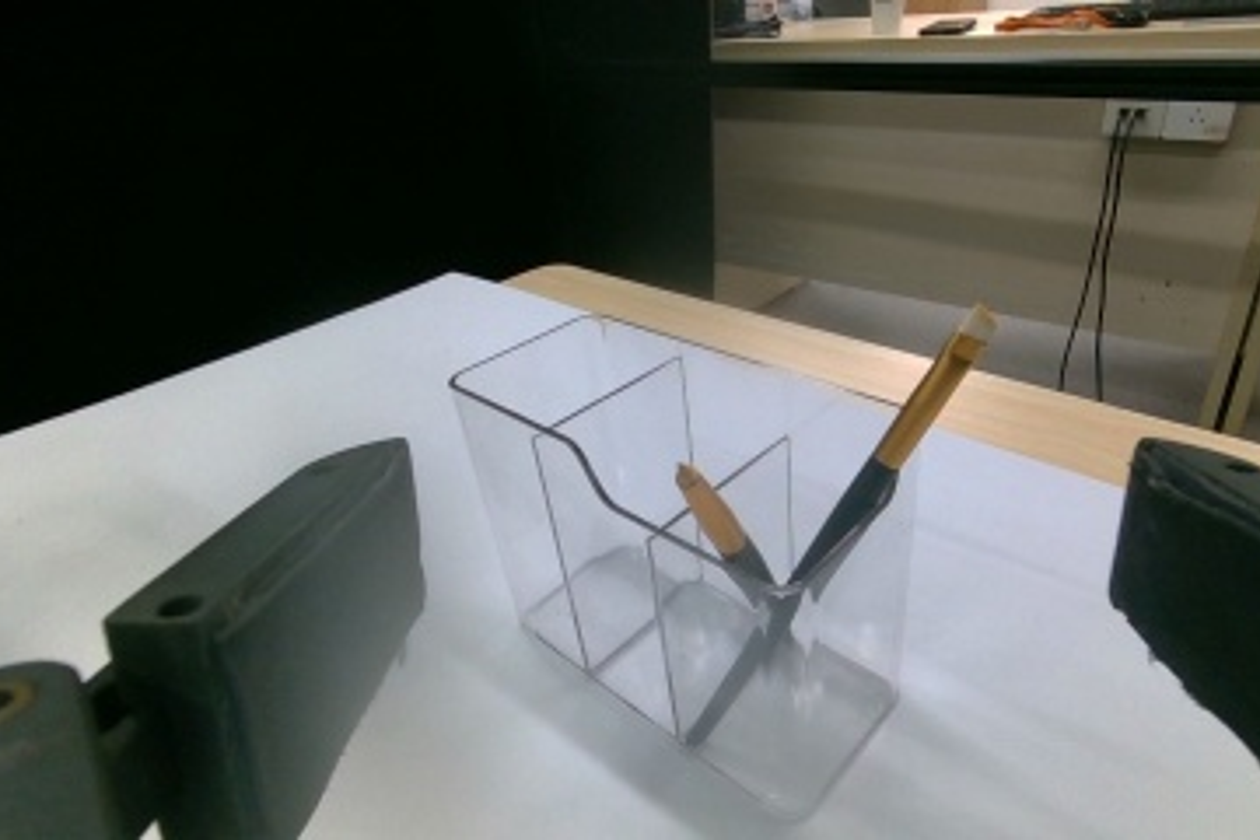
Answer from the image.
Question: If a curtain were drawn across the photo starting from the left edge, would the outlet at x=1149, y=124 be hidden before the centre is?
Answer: no

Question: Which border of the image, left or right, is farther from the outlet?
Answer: left

